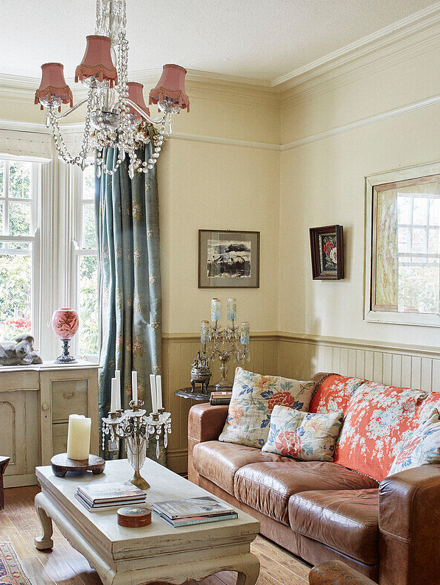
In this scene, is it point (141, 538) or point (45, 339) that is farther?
point (45, 339)

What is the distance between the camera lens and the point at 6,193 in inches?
200

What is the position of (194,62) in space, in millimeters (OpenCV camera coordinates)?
(-174, -1591, 4668)

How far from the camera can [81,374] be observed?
4784 millimetres

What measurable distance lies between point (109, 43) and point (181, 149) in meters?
2.09

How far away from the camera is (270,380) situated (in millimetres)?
4337

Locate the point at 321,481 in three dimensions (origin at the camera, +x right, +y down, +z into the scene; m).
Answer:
(0.51, 0.95, 3.40)

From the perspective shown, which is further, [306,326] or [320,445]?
[306,326]

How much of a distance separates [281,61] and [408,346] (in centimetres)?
213

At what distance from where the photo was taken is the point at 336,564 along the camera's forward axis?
1.86 meters

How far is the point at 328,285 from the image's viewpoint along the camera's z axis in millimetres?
4766

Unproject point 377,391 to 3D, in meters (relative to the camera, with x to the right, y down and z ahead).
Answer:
(0.89, 0.56, 3.82)

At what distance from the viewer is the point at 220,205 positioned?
5.13m

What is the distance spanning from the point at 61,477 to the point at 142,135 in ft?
6.10

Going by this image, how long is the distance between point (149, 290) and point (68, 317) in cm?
62

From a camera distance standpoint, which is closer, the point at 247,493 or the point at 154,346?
the point at 247,493

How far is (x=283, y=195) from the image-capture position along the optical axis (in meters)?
5.33

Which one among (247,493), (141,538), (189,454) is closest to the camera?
(141,538)

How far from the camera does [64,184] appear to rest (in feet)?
17.1

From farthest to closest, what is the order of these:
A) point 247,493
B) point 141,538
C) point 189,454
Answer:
point 189,454 > point 247,493 > point 141,538

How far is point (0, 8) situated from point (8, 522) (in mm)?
2927

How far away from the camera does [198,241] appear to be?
5.05 metres

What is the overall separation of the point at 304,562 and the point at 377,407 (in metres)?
0.90
